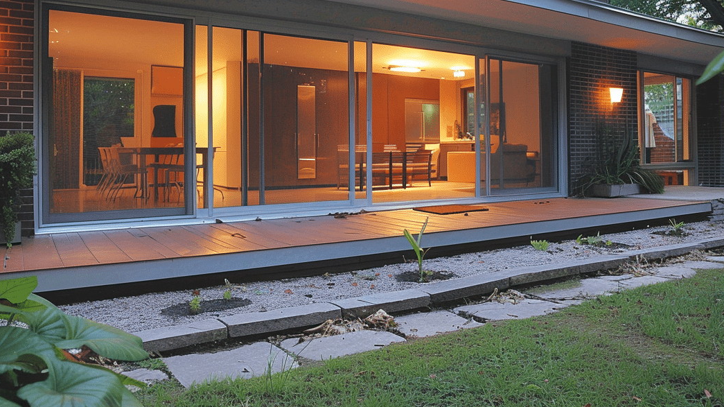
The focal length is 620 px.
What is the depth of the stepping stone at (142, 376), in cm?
256.5
